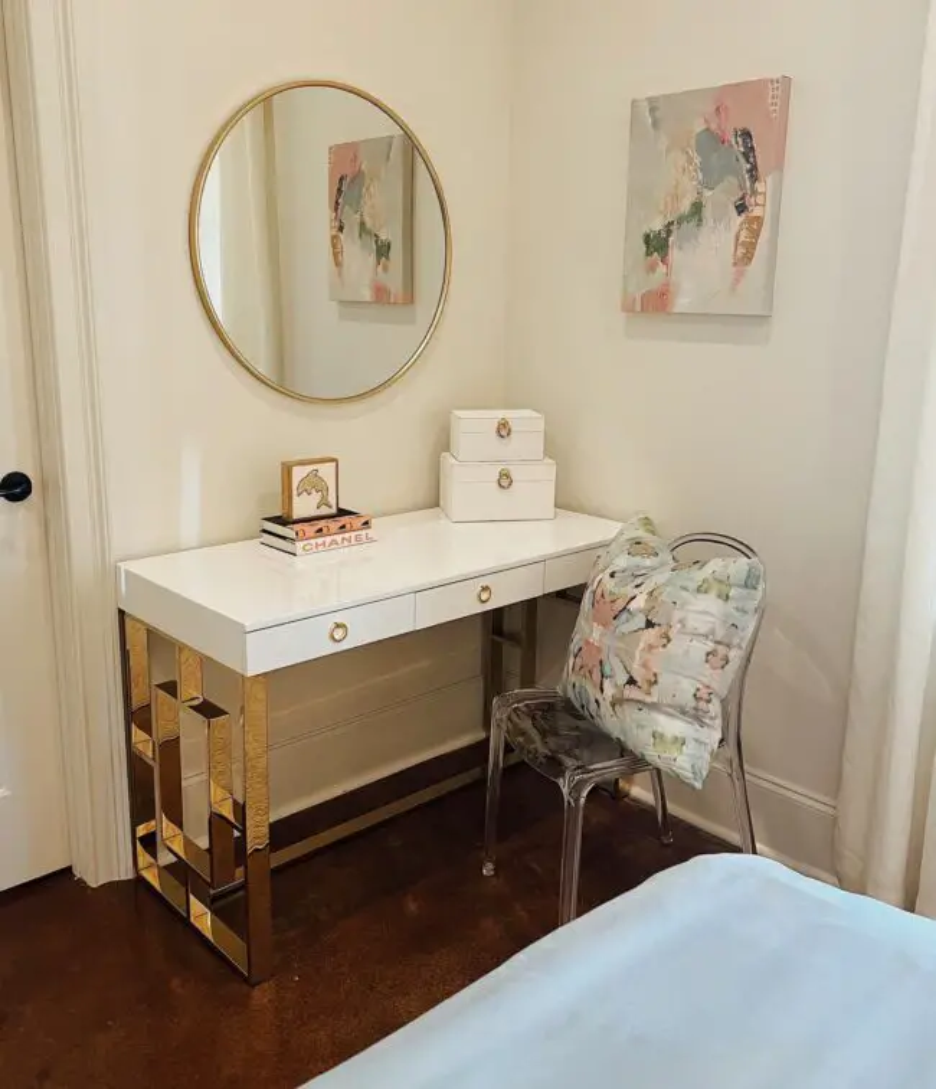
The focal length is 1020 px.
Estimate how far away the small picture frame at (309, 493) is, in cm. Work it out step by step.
Endpoints: (309, 459), (309, 520)
Actual span ≈ 14.1 cm
Apparent span = 520 − 459 = 61 px
Distance from the camera = focal length × actual span ÷ apparent span = 1020 × 14.1 ÷ 61 = 235.8 cm
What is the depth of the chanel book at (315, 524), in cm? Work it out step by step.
Endpoints: (260, 530), (370, 518)
Actual span ≈ 25.6 cm
Apparent span = √((370 − 260)² + (530 − 518)²) = 111 px
Distance from the camera = focal length × actual span ÷ apparent span = 1020 × 25.6 ÷ 111 = 235.2 cm
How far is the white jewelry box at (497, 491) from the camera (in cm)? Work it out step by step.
Endpoints: (439, 486), (555, 491)
Actual span ≈ 30.8 cm
Apparent span = √((555 − 439)² + (491 − 486)²) = 116 px
Distance from the camera = focal length × actual span ÷ apparent span = 1020 × 30.8 ÷ 116 = 270.8 cm
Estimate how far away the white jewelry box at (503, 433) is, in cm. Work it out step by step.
Endpoints: (449, 436), (544, 436)
Actual span ≈ 25.1 cm
Apparent span = 544 − 449 = 95 px
Distance from the camera = focal length × actual span ÷ apparent span = 1020 × 25.1 ÷ 95 = 269.5 cm
